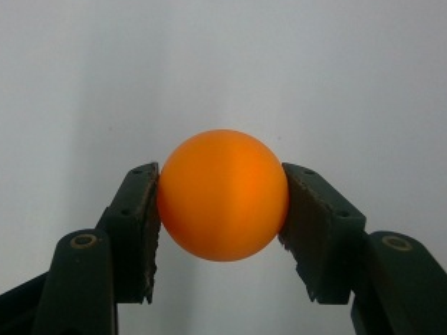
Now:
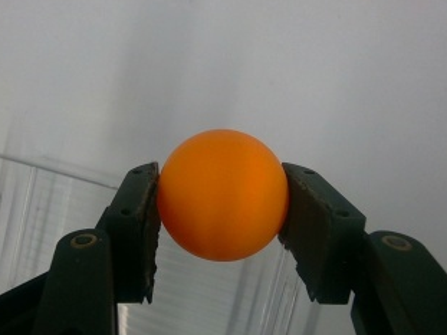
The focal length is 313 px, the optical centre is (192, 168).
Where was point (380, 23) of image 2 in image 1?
[326, 143]
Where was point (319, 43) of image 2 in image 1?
hidden
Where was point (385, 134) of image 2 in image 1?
hidden
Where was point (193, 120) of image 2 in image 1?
hidden
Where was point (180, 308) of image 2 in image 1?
out of view
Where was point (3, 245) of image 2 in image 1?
out of view
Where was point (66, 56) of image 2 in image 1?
out of view
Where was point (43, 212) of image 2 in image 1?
out of view
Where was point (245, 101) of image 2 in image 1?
hidden
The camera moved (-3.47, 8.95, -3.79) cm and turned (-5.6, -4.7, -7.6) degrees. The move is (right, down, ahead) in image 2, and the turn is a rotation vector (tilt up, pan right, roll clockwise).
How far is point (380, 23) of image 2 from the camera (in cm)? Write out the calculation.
In image 1: (326, 143)
Lens distortion: small
Corrected for the turn = (326, 143) rotated by (5.6, 4.7, 7.6) degrees = (363, 131)
Parallax in y = 131 − 23 = 108 px
Pixels from centre = 131 − 168 = -37 px
Depth = (focal length × move down − pixels from centre × move ahead) / parallax = (313 × 8.95 − (-37) × (-3.79)) / 108 = (2801.35 − 140.23) / 108 = 2661.12 / 108 = 24.6 cm
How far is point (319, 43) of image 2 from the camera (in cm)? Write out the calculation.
In image 1: hidden, so can't triangulate
Depth ≈ 25.4 cm
